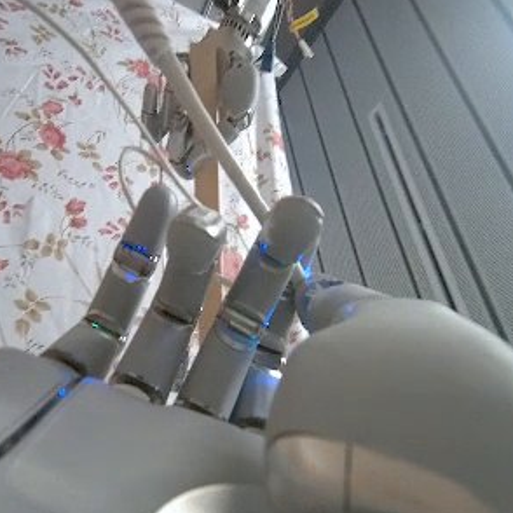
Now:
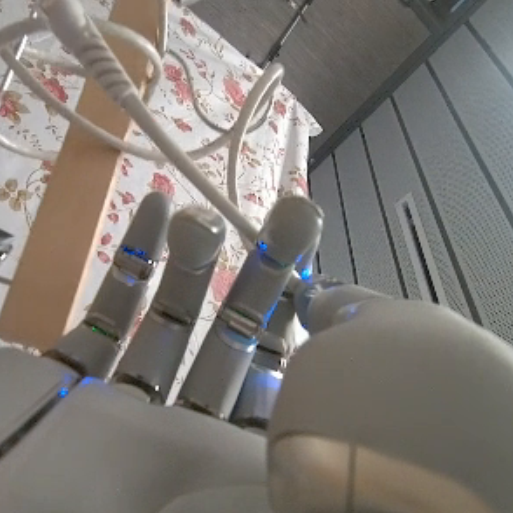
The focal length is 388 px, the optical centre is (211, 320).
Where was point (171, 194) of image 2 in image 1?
[169, 196]
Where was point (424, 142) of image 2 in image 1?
[388, 42]
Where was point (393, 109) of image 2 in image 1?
[353, 6]
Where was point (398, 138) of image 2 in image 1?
[362, 41]
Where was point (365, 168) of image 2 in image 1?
[333, 78]
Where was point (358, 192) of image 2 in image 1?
[330, 106]
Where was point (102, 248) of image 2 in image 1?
hidden
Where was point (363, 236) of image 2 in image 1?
[341, 153]
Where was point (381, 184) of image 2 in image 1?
[351, 94]
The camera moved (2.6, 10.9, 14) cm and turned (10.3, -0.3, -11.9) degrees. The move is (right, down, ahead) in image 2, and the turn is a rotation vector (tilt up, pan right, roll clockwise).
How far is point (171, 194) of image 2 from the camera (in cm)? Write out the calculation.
In image 1: (169, 196)
Lens distortion: small, but non-square pixels can throw off triangulation
Depth ≈ 71.6 cm
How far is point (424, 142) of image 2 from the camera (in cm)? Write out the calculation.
In image 1: (388, 42)
Lens distortion: small, but non-square pixels can throw off triangulation
Depth ≈ 175.5 cm
